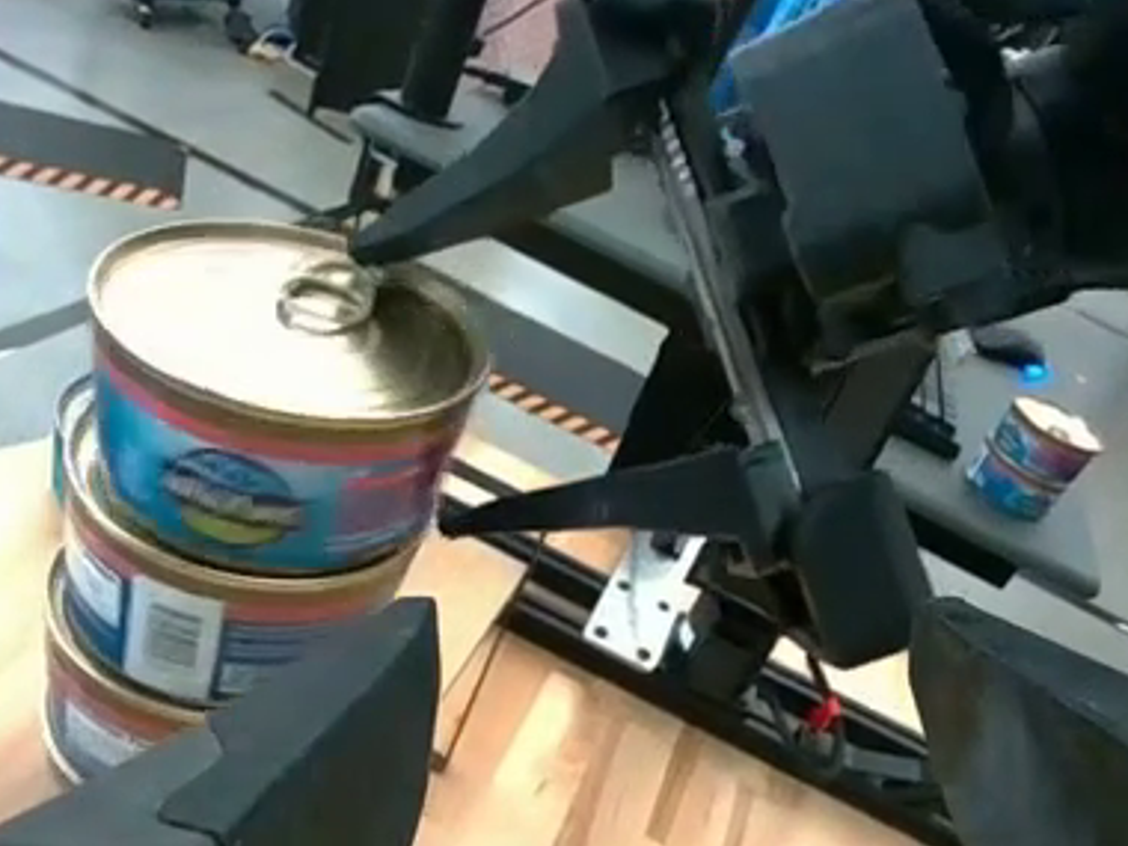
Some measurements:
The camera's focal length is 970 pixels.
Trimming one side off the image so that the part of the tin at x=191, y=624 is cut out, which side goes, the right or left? Left.
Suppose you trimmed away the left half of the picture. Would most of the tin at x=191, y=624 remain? No.
